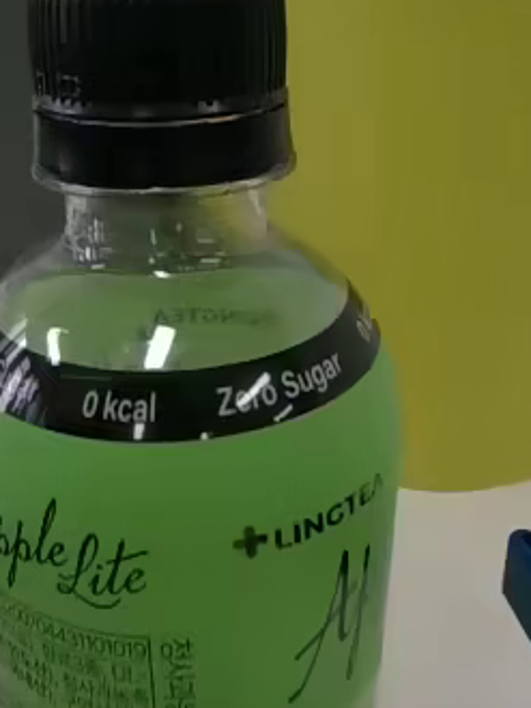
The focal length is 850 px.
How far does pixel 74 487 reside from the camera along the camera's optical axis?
9.2cm

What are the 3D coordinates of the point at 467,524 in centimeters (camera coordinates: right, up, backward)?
(7.8, -6.6, -33.8)

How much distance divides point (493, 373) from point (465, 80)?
0.114m

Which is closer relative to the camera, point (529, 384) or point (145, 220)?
point (145, 220)

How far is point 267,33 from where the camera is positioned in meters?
0.093

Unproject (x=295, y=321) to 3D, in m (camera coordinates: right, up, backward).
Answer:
(0.003, 0.004, -0.098)

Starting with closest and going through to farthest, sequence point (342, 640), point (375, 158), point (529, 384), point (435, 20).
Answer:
point (342, 640)
point (435, 20)
point (375, 158)
point (529, 384)

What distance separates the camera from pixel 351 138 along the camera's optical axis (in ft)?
0.953

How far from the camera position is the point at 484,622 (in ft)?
0.953

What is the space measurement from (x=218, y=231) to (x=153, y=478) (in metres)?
0.029

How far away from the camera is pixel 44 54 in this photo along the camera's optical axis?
0.090 m

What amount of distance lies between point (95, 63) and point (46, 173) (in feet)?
0.051

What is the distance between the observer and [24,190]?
34.0cm

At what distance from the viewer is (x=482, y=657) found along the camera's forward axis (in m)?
0.277

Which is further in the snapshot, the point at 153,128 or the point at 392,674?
the point at 392,674

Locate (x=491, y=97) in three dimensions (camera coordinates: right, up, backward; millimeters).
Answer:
(71, 82, -273)

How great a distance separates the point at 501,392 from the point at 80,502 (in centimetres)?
26.8

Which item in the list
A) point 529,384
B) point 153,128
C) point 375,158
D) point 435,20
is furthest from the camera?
point 529,384

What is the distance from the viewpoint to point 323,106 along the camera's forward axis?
28.9cm

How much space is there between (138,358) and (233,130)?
0.027 m

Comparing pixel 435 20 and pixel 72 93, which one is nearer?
pixel 72 93

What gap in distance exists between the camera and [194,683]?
4.00 inches
